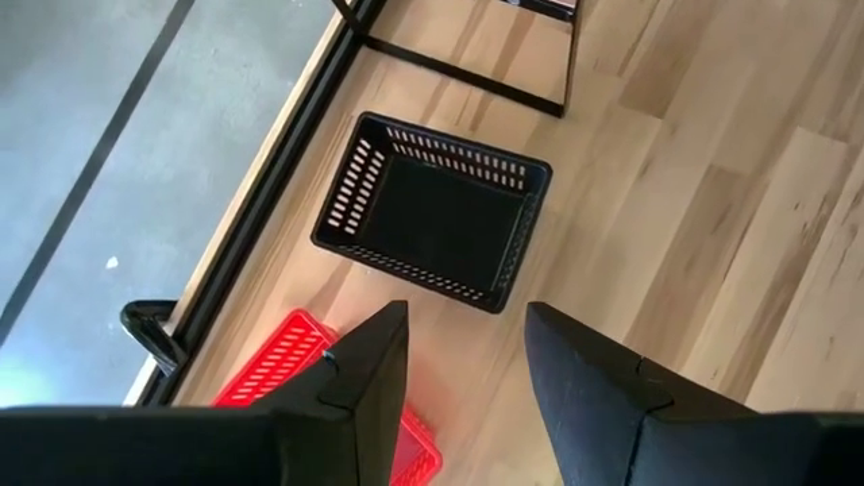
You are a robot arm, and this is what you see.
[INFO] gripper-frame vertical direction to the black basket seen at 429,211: down
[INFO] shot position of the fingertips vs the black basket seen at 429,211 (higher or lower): lower
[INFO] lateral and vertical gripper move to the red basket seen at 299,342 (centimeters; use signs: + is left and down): [12.2, 14.0]
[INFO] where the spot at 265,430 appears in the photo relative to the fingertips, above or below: below
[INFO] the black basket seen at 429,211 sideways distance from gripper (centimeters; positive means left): 1.6
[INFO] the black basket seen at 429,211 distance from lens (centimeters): 38.0
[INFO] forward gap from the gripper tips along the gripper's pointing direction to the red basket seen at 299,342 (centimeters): 21.2
